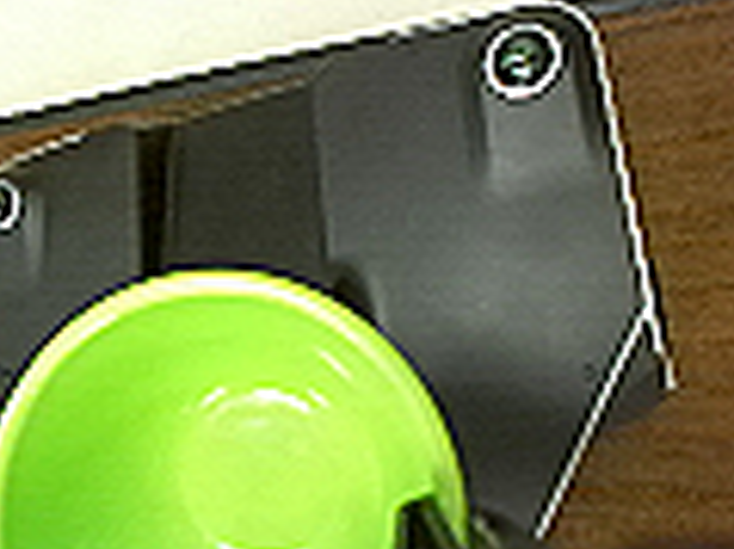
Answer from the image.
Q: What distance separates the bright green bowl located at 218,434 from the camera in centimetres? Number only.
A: 17.2
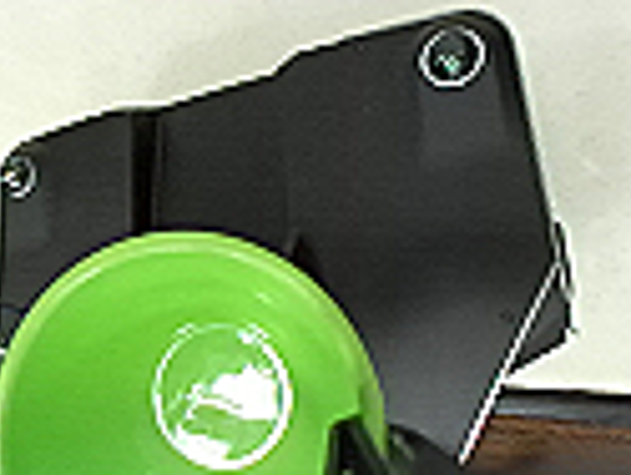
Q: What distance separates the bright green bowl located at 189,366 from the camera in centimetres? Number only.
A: 17.8
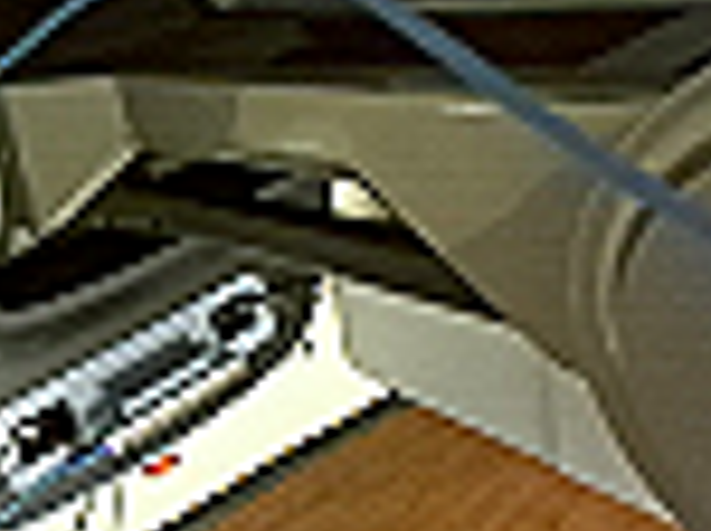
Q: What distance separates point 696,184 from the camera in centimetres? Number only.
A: 17.7
